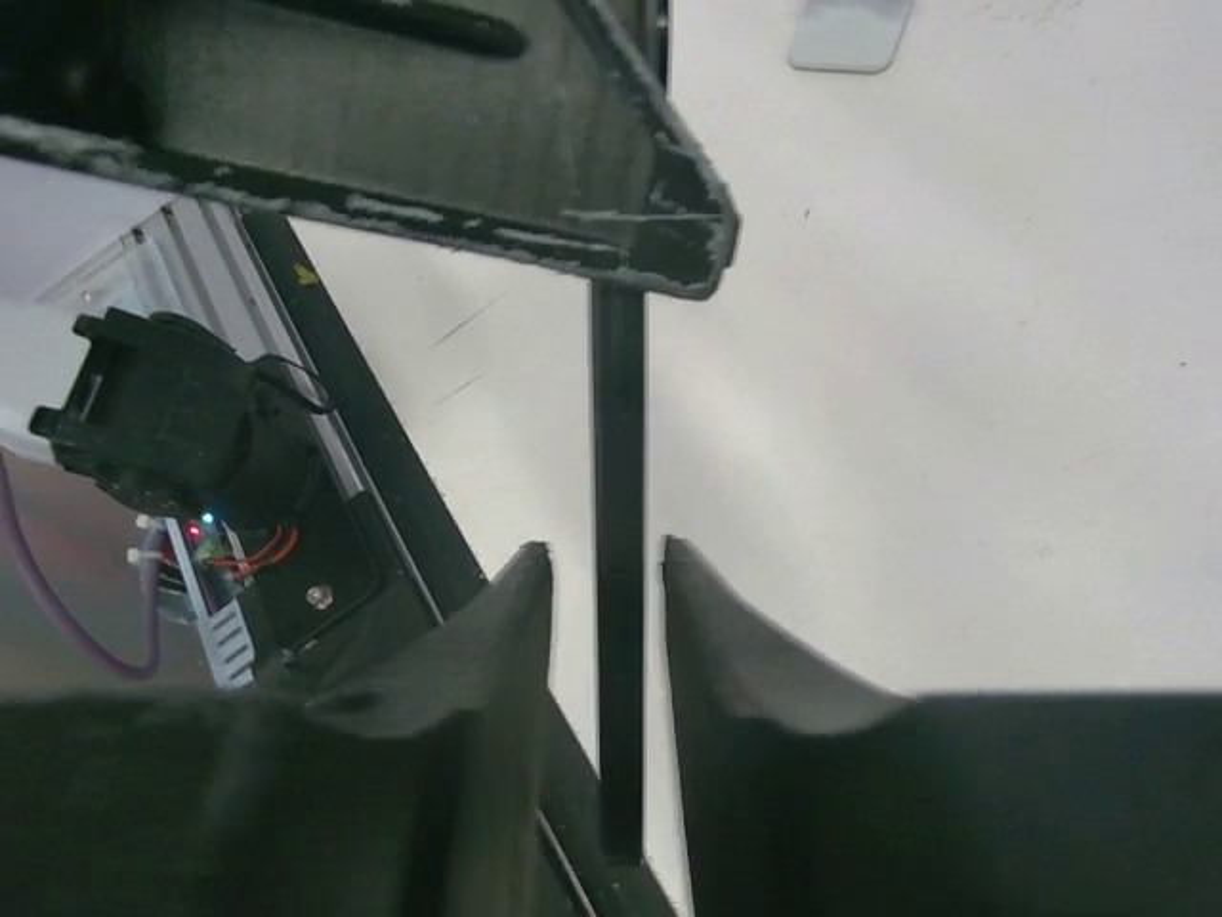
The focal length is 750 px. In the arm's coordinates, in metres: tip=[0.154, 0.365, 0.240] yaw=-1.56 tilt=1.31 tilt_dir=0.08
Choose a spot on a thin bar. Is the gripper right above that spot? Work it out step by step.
Thin bar: pixel (617, 574)
Where the gripper would land: (740, 696)
Error right in the picture ≈ 0.013 m, after correcting for the viewing angle (in raw pixels, the point is left of the landing spot)
Error up in the picture ≈ -0.015 m, after correcting for the viewing angle (in raw pixels, the point is above the landing spot)
Picture right, in the arm's axes = (cos(yaw), sin(yaw)) = (cos(-1.56), sin(-1.56)) = (0.011, -1.000)
Picture up, in the arm's axes = (-sin(yaw), cos(yaw)) = (1.000, 0.011)
Move = error right · picture right + error up · picture up = 0.013 · (0.011, -1.000) + (-0.015) · (1.000, 0.011) = (-0.015, -0.013) m
New position = tip + move = (0.154, 0.365) + (-0.015, -0.013) = (0.139, 0.352) m
Distance to move = √((-0.015)² + (-0.013)²) = 0.01985 m
Lined up (within 0.02 m)? 0.01985 < 0.02, so yes
